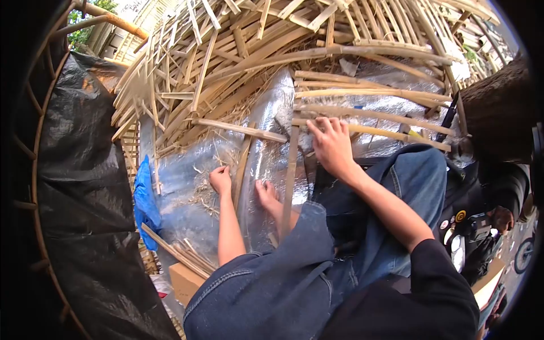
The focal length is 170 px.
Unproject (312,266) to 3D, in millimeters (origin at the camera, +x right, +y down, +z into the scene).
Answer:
(51, 149, 227)

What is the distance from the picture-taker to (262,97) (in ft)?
1.989

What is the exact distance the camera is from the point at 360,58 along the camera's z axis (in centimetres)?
49.5

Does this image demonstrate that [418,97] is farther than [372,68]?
No

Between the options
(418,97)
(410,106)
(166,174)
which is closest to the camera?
(418,97)

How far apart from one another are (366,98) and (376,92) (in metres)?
0.080

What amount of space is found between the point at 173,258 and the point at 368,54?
130.0 centimetres

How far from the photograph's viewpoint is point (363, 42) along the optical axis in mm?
363

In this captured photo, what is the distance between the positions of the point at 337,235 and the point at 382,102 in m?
0.436

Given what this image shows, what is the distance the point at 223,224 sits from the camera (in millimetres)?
440

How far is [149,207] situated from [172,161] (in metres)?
0.292

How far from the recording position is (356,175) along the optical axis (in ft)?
1.136

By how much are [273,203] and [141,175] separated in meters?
0.819

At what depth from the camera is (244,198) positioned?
570mm

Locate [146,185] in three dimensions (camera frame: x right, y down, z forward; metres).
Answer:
(-0.725, 0.102, 0.754)

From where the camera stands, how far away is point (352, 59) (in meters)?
0.513

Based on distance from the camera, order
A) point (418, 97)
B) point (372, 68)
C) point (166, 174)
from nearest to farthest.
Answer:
point (418, 97) < point (372, 68) < point (166, 174)

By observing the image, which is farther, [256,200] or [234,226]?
[256,200]

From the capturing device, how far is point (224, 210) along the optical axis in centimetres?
47.3

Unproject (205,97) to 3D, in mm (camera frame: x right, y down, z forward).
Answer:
(-303, -285, 634)

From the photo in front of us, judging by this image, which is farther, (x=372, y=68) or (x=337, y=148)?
(x=372, y=68)

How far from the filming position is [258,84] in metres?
0.615

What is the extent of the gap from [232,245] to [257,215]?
0.596ft
